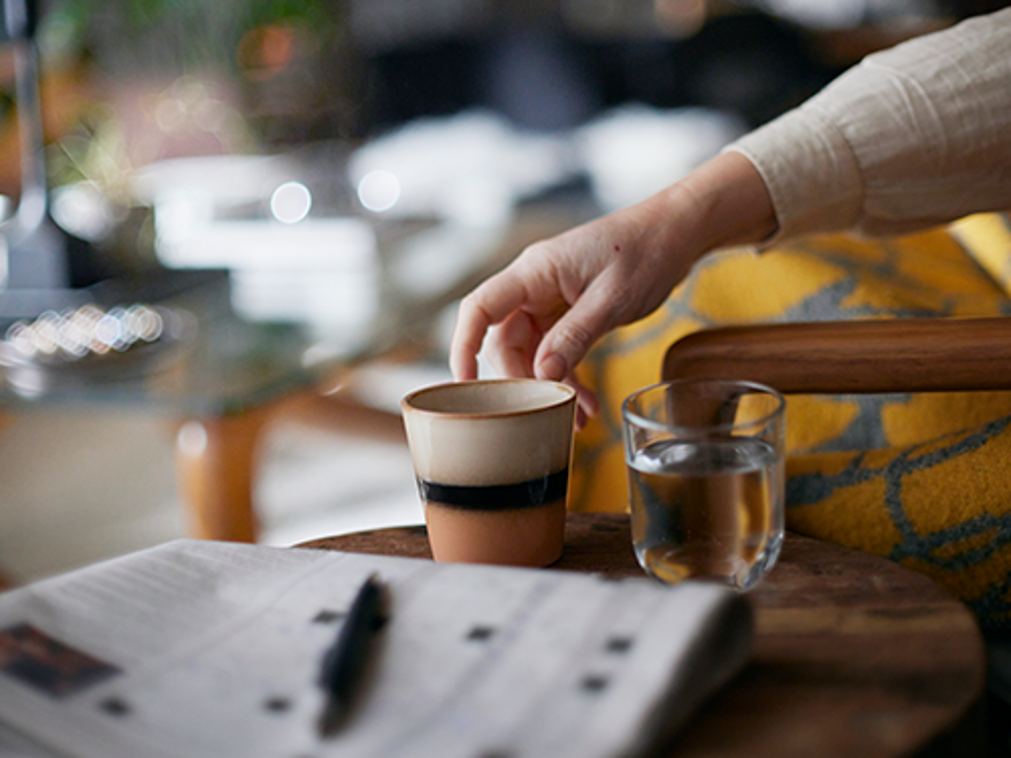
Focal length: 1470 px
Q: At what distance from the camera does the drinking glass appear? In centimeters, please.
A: 62.6 cm.
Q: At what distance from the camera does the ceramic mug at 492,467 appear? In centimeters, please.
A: 66.0 cm.
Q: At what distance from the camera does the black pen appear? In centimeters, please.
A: 53.3 cm.
